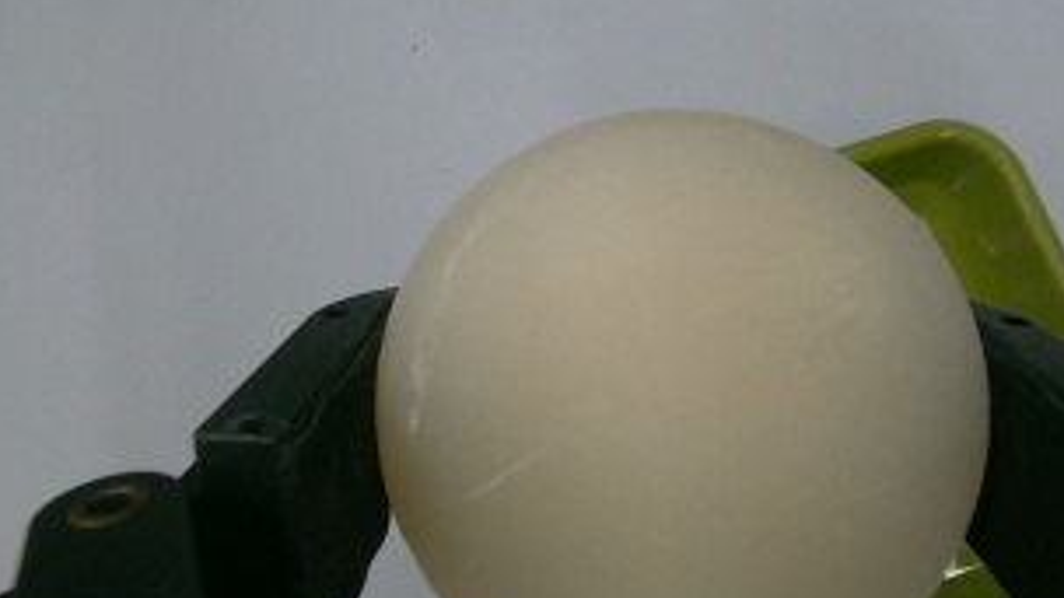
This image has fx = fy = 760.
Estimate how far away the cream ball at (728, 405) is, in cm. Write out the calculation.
Actual span ≈ 6.3 cm
Opposite edges: (379, 405), (985, 405)
Apparent span = 985 - 379 = 606 px
Depth = focal length * actual span / apparent span = 760 * 6.3 / 606 = 7.9 cm
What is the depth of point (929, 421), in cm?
7.7
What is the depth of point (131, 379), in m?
0.23
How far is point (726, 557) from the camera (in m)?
0.07
